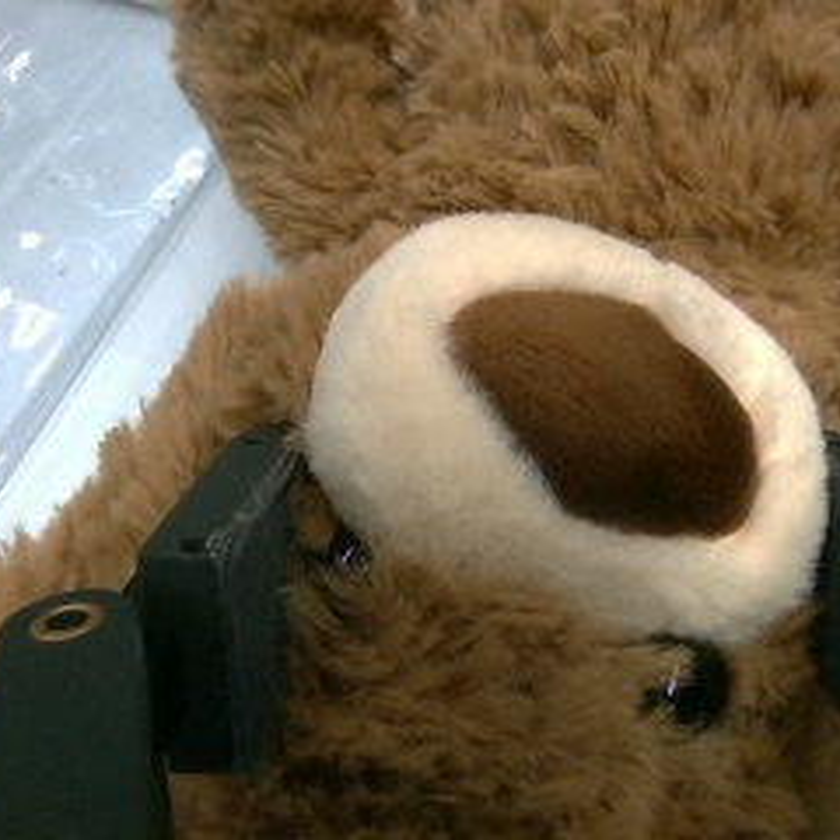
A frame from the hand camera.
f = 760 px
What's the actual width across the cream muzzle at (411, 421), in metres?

0.060 metres

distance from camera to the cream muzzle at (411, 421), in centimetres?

8.5 centimetres

